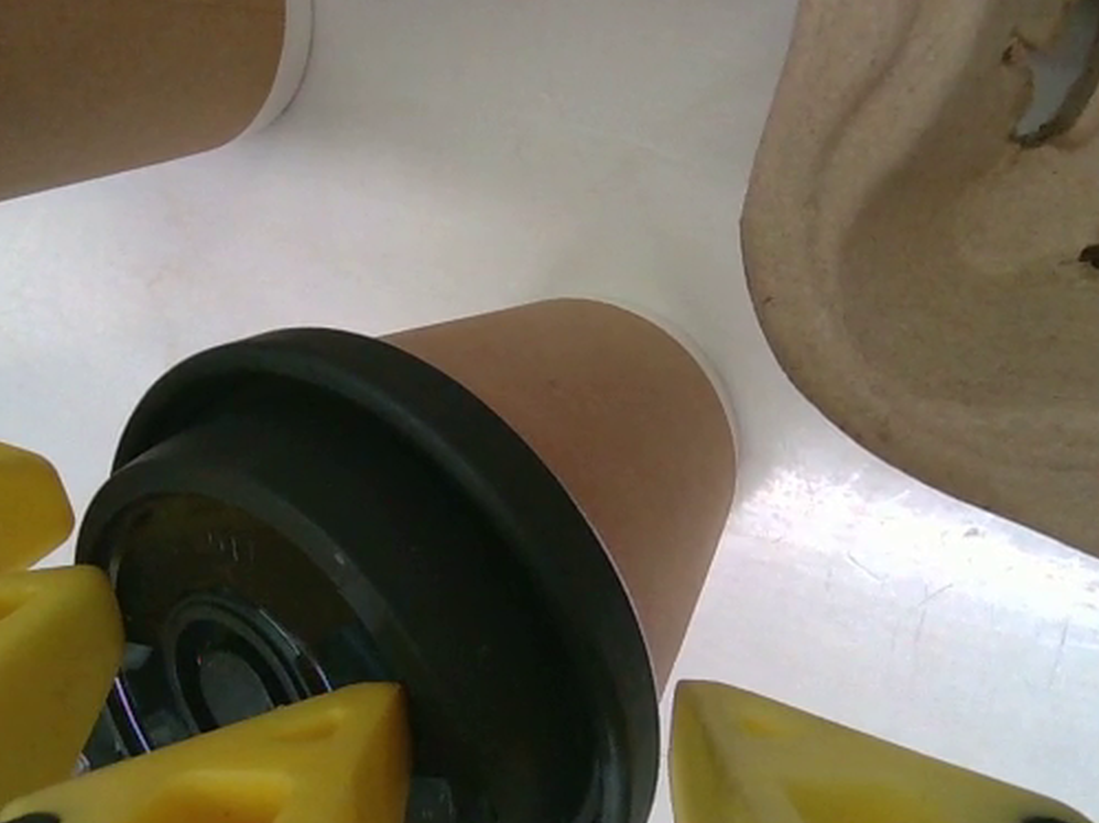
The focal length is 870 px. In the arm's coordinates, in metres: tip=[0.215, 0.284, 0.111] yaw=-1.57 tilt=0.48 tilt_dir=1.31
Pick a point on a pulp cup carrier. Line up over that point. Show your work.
Pulp cup carrier: at (1018, 218)
Spot straight below the gripper: (541, 725)
Gap right in the picture ≈ 0.038 m
Gap up in the picture ≈ 0.048 m
Picture right, in the arm's axes = (cos(yaw), sin(yaw)) = (cos(-1.57), sin(-1.57)) = (0.001, -1.000)
Picture up, in the arm's axes = (-sin(yaw), cos(yaw)) = (1.000, 0.001)
Move = gap right · picture right + gap up · picture up = 0.038 · (0.001, -1.000) + 0.048 · (1.000, 0.001) = (0.048, -0.038) m
Goal = tip + move = (0.215, 0.284) + (0.048, -0.038) = (0.263, 0.246) m
Length of the move = √(0.048² + (-0.038)²) = 0.061 m
Lined up before moving (within 0.02 m)? 0.061 ≥ 0.02, so no
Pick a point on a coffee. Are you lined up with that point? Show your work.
Coffee: at (578, 439)
Spot straight below the gripper: (541, 725)
Gap right in the picture ≈ -0.009 m, after correcting for the viewing angle (in raw pixels, the point is right of the landing spot)
Gap up in the picture ≈ 0.023 m
Picture right, in the arm's axes = (cos(yaw), sin(yaw)) = (cos(-1.57), sin(-1.57)) = (0.001, -1.000)
Picture up, in the arm's axes = (-sin(yaw), cos(yaw)) = (1.000, 0.001)
Move = gap right · picture right + gap up · picture up = -0.009 · (0.001, -1.000) + 0.023 · (1.000, 0.001) = (0.023, 0.009) m
Goal = tip + move = (0.215, 0.284) + (0.023, 0.009) = (0.238, 0.293) m
Length of the move = √(0.023² + 0.009²) = 0.025 m
Lined up (within 0.02 m)? 0.025 ≥ 0.02, so no
